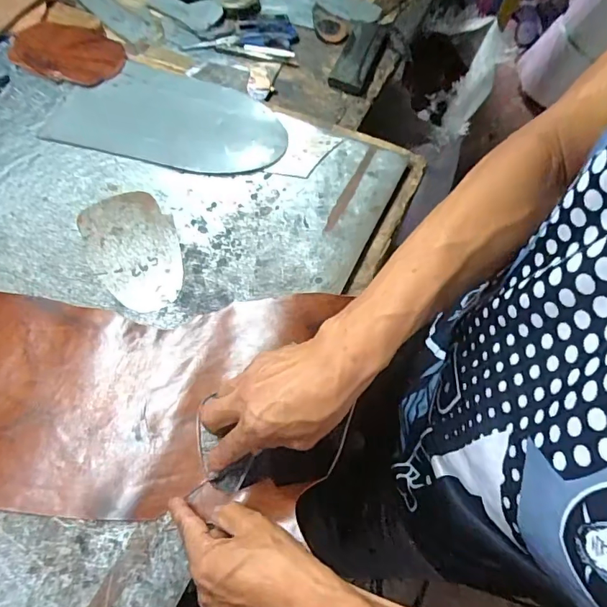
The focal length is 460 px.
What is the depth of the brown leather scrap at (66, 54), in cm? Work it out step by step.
Opposite edges: (13, 41), (124, 65)
True span ≈ 16.0 cm
Span in pixels = √((124 − 13)² + (65 − 41)²) = 114 px
Distance from the camera = focal length × true span ÷ span in pixels = 460 × 16.0 ÷ 114 = 64.6 cm
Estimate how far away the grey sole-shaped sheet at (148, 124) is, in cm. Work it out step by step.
Opposite edges: (65, 96), (287, 148)
True span ≈ 29.6 cm
Span in pixels = √((287 − 65)² + (148 − 96)²) = 228 px
Distance from the camera = focal length × true span ÷ span in pixels = 460 × 29.6 ÷ 228 = 59.7 cm
